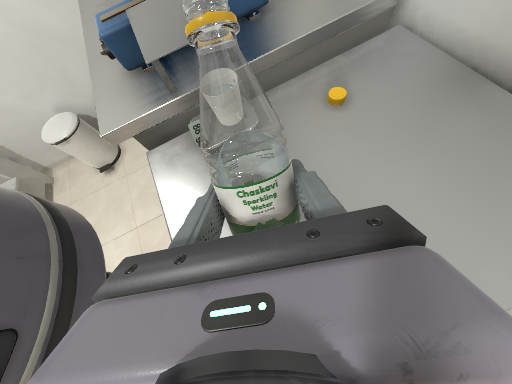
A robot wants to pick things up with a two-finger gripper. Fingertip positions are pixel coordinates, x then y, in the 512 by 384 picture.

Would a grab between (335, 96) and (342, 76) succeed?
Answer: No

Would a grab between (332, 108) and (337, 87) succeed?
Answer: Yes

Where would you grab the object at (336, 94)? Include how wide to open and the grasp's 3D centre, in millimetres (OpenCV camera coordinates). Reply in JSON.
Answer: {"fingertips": [[321, 96], [352, 100]], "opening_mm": 53, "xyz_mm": [144, -168, 342]}

